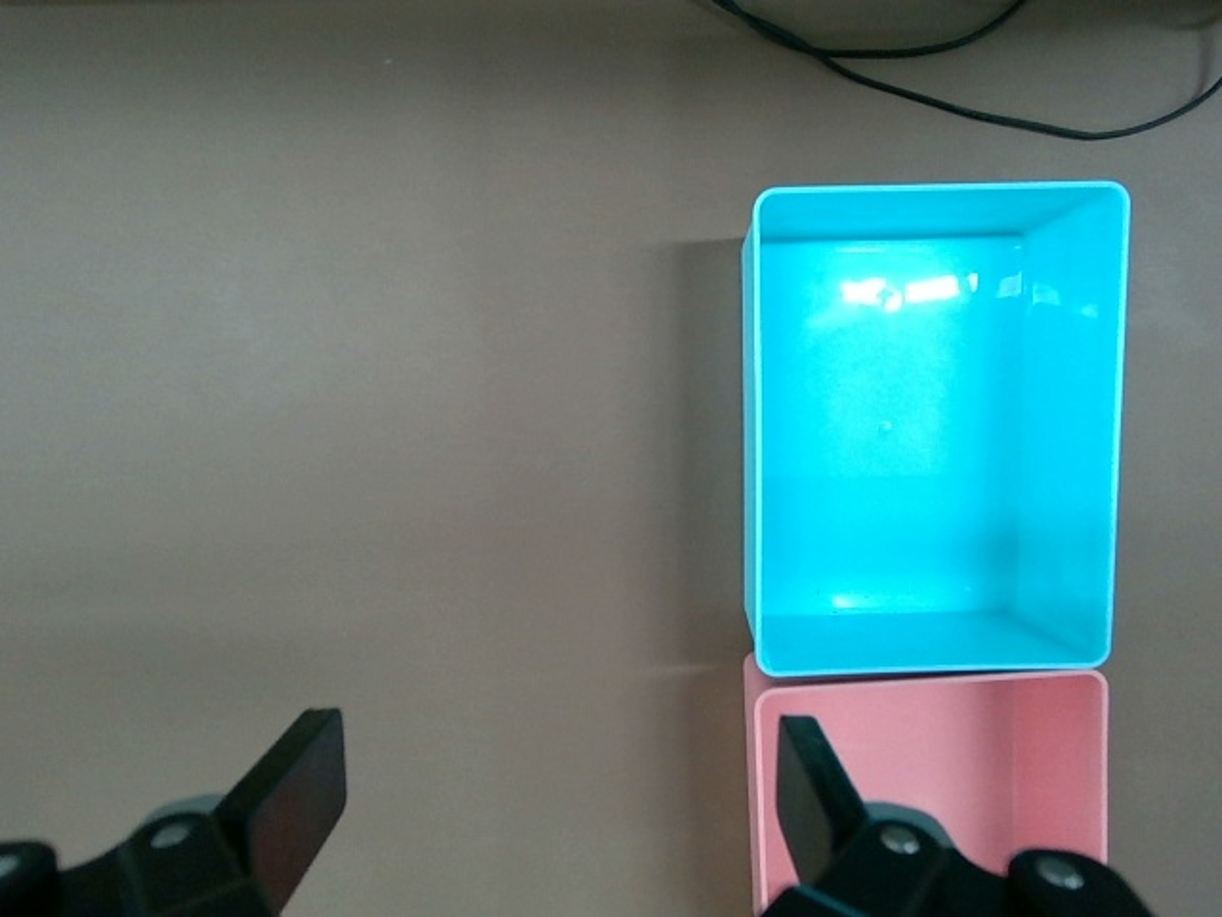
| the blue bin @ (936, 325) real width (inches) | 10 |
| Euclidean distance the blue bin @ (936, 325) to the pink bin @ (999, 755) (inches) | 14 |
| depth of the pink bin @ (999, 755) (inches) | 24 |
